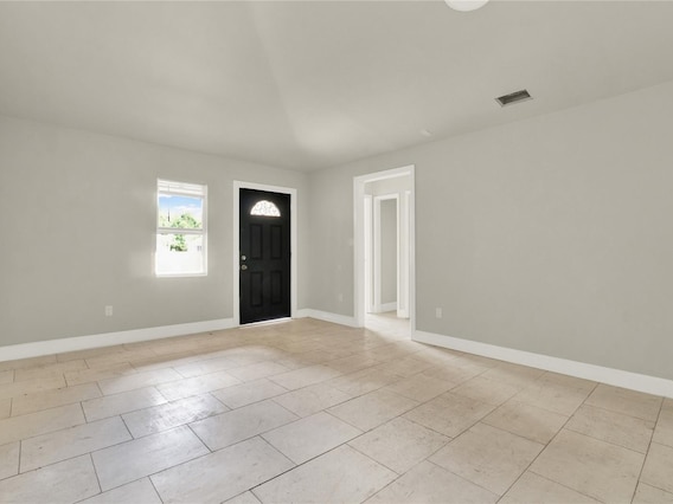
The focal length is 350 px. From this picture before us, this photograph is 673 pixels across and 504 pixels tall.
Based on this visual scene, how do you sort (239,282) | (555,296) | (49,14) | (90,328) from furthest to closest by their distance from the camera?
1. (239,282)
2. (90,328)
3. (555,296)
4. (49,14)

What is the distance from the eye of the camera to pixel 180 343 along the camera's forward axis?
15.1 ft

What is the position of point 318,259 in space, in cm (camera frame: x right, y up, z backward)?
(-33, -14, -641)

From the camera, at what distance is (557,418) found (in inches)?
100

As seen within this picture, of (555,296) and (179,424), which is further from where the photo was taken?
(555,296)

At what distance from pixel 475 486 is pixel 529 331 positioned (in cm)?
241

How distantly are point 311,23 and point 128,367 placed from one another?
3.58m

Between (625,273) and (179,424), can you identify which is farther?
(625,273)

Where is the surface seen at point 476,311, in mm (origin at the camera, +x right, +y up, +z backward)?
(1672, -711, -4178)

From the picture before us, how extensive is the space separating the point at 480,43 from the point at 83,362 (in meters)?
4.77

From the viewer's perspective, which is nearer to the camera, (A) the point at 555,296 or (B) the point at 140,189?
(A) the point at 555,296

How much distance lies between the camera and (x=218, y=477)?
72.9 inches

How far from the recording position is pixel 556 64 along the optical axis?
2.77 metres

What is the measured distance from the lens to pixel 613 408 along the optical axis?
2.71 m

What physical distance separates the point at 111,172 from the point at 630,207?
226 inches

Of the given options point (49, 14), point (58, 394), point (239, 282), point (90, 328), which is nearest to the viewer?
point (49, 14)

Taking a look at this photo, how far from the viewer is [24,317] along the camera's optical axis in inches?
157

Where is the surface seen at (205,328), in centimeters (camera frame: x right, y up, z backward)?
(-197, -115, -533)

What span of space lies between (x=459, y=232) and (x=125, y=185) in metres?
4.35

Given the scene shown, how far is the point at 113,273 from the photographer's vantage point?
4.55 metres

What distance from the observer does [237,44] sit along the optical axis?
2595 millimetres

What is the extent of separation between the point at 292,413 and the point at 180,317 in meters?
3.16

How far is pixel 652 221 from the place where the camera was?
304 centimetres
